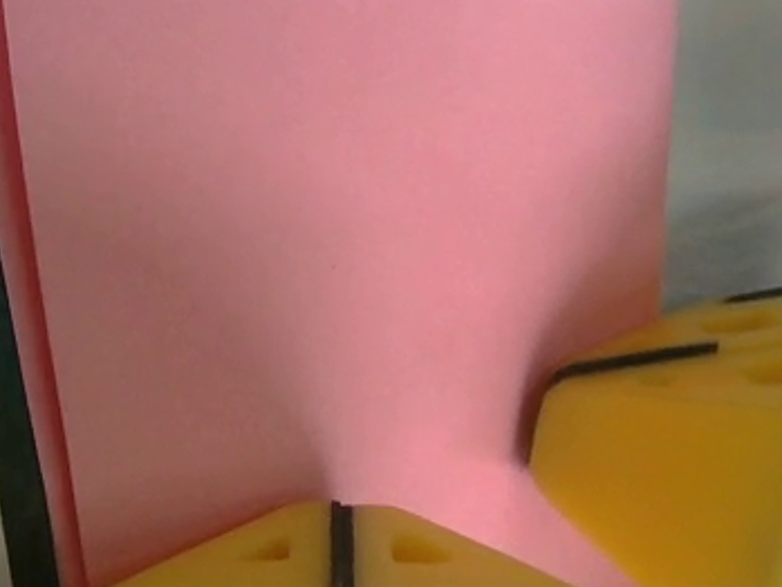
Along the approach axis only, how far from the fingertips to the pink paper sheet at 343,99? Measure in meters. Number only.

0.021

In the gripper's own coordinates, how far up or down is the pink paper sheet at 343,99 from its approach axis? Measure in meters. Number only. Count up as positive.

0.043

